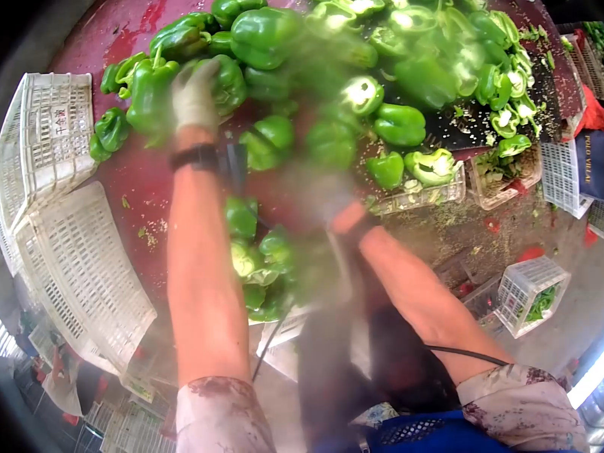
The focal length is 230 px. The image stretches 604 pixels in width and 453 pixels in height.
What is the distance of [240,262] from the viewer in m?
0.491

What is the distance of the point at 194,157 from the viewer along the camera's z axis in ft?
0.739

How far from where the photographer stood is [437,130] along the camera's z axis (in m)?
0.395

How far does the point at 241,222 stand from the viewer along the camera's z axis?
18.55 inches

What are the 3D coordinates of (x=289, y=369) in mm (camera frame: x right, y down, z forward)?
(-56, 524, 741)

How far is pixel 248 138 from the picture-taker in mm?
361

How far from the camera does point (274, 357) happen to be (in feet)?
2.463

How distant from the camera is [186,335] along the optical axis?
148mm

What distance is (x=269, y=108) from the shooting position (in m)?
0.412

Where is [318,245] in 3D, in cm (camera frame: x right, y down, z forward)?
(4.1, 4.7, 57.9)

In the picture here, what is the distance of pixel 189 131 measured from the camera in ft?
0.747

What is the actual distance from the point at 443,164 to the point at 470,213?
62.4 centimetres

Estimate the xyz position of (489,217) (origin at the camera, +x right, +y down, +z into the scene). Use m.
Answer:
(0.839, -0.050, 0.796)
